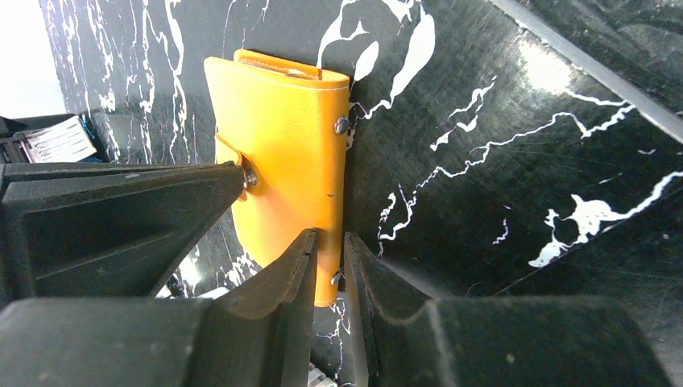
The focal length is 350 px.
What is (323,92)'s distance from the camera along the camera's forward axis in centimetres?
11.6

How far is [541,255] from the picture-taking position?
0.095 meters

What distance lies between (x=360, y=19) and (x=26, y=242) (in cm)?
12.1

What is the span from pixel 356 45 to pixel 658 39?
0.078 m

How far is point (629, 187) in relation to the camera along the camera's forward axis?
7.6cm

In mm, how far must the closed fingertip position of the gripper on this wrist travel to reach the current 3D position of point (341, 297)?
41

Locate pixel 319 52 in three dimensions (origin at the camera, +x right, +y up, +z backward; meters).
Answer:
(-0.006, 0.054, -0.130)

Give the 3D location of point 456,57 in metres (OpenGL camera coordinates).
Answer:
(0.033, 0.038, -0.095)

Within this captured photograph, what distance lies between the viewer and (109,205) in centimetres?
11.8

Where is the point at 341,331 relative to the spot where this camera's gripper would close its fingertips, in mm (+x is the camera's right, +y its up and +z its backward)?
(6, -53, -34)

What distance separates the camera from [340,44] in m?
0.122

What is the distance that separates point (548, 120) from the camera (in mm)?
84

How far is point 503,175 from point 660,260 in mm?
38

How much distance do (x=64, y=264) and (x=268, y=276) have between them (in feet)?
0.241

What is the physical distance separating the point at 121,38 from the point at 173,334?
1.077 feet

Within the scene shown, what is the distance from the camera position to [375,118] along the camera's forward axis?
0.121m

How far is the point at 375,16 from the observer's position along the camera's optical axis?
0.108 m

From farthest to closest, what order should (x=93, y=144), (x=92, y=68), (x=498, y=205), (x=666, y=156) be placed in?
(x=93, y=144)
(x=92, y=68)
(x=498, y=205)
(x=666, y=156)

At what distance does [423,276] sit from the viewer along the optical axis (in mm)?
129

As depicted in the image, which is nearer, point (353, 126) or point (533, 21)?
point (533, 21)

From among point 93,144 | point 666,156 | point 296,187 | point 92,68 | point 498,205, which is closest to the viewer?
point 666,156

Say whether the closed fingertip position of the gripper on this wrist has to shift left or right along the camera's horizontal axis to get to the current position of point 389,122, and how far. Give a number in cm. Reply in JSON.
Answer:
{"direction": "right", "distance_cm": 2.1}

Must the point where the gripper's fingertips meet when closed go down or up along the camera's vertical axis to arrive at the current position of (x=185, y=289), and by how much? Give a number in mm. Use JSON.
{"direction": "down", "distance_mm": 88}

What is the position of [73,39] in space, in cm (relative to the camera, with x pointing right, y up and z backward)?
(-29.9, 18.0, -39.3)
